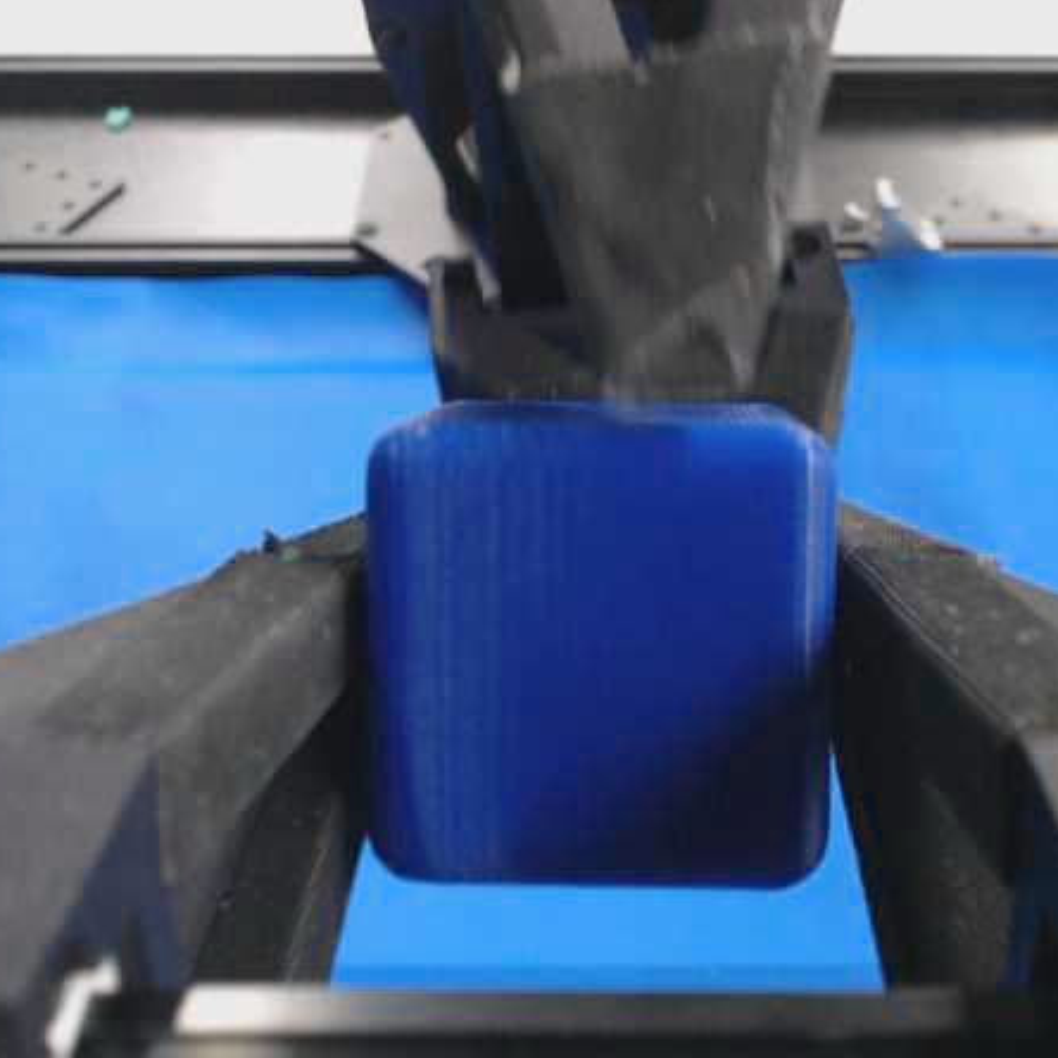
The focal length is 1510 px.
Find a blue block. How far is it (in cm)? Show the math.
Position in the image: (602, 581)
Endpoints: (372, 642), (828, 647)
Size in the image = √((828 − 372)² + (647 − 642)²) = 456 px
True size ≈ 4.6 cm
Depth = focal length × true size ÷ size in the image = 1510 × 4.6 ÷ 456 = 15.2 cm
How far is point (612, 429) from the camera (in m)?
0.150
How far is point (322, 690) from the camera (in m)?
0.137
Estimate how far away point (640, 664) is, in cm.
15.1
